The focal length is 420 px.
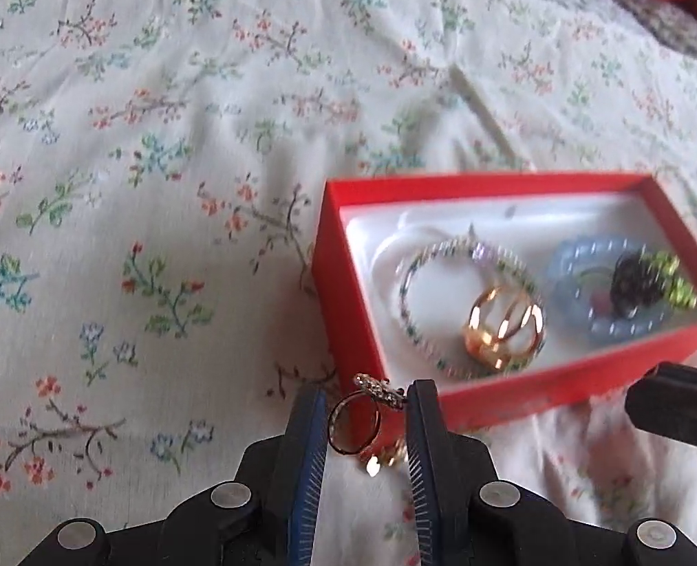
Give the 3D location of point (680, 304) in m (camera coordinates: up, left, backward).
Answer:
(-0.011, -0.148, -0.192)

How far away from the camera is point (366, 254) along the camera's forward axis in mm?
202

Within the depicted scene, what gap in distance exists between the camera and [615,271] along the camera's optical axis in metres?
0.20

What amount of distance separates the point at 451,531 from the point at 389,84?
0.35 m

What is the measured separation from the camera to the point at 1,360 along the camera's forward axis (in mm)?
171

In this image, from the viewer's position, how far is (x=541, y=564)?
6.2 centimetres

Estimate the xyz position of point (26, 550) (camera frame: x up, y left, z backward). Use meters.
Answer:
(-0.095, 0.113, -0.132)

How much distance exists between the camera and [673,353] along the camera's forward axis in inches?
7.85

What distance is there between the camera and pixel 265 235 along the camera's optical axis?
0.781 ft

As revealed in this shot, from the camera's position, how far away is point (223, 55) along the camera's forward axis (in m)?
0.35

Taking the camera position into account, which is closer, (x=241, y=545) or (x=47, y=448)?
(x=241, y=545)

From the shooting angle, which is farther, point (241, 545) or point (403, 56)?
point (403, 56)

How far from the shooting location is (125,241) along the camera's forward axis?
21.8 centimetres

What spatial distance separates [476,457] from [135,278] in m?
0.17

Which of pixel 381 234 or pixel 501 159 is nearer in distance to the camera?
pixel 381 234

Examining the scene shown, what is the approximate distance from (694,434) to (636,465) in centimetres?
8.8

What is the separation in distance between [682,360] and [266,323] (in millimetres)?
211

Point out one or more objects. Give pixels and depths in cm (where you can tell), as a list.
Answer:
- red box (371, 346): 15.7 cm
- floral bedspread (95, 208): 22.4 cm
- thin gold ring (354, 419)
